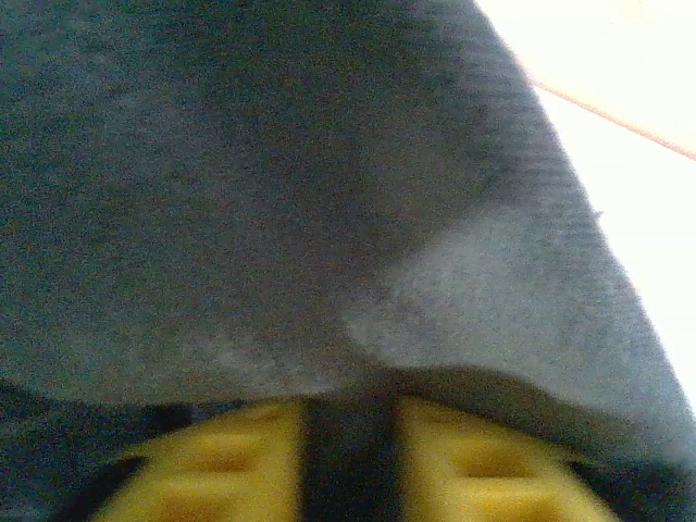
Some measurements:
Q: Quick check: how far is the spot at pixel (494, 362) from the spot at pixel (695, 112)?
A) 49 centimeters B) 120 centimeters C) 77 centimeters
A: A) 49 centimeters
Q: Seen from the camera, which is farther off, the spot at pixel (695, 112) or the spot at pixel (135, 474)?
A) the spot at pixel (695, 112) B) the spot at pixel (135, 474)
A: A) the spot at pixel (695, 112)
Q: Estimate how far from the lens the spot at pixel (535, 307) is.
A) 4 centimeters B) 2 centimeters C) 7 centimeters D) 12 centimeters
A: C) 7 centimeters
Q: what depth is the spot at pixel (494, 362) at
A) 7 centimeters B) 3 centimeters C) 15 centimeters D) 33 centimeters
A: A) 7 centimeters
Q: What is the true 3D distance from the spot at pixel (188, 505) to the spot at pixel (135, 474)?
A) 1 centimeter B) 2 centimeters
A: A) 1 centimeter
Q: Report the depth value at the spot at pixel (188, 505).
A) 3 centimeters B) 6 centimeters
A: B) 6 centimeters
